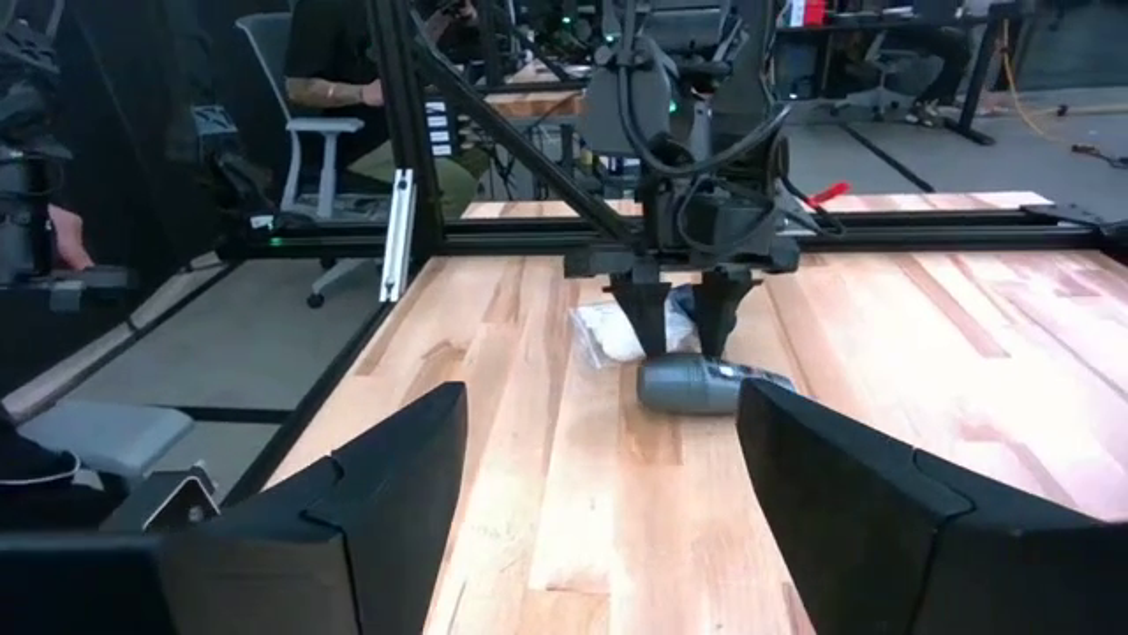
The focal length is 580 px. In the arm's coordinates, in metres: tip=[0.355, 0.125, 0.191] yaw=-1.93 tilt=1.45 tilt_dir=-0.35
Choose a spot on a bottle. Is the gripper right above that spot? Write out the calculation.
Bottle: at (697, 387)
Spot straight below the gripper: below the image
Offset right in the image ≈ 0.064 m
Offset up in the image ≈ 0.239 m
Image right, in the arm's axes = (cos(yaw), sin(yaw)) = (cos(-1.93), sin(-1.93)) = (-0.352, -0.936)
Image up, in the arm's axes = (-sin(yaw), cos(yaw)) = (0.936, -0.352)
Move = offset right × image right + offset up × image up = 0.064 × (-0.352, -0.936) + 0.239 × (0.936, -0.352) = (0.201, -0.144) m
Goal = tip + move = (0.355, 0.125) + (0.201, -0.144) = (0.556, -0.019) m
Length of the move = √(0.201² + (-0.144)²) = 0.247 m
Lined up (within 0.02 m)? 0.247 ≥ 0.02, so no
